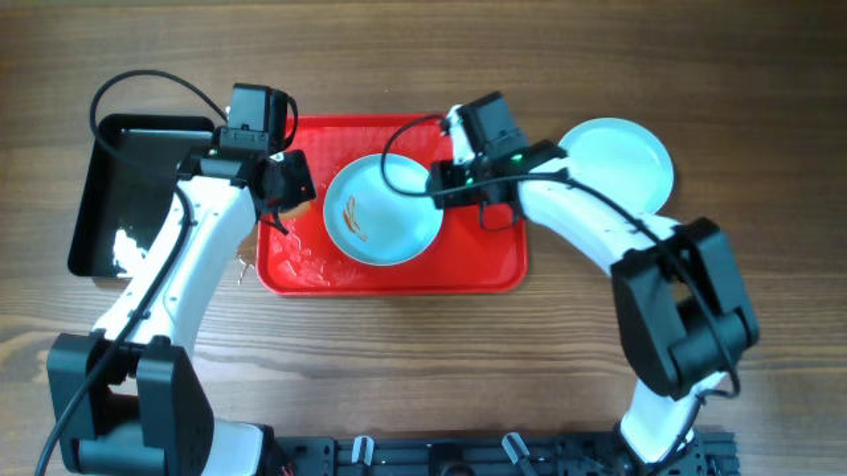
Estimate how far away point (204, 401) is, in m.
0.462
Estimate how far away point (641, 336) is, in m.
0.487
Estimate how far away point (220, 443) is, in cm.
57.3
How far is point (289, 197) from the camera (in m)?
0.748
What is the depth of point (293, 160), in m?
0.746
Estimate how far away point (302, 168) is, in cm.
74.7
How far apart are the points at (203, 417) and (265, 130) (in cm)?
30.1
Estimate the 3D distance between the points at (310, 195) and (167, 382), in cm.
37.5
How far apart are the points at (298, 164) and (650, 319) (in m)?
0.458
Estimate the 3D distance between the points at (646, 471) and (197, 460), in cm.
48.1
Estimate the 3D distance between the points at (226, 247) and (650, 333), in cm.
36.1
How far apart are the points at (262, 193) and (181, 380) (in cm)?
21.6
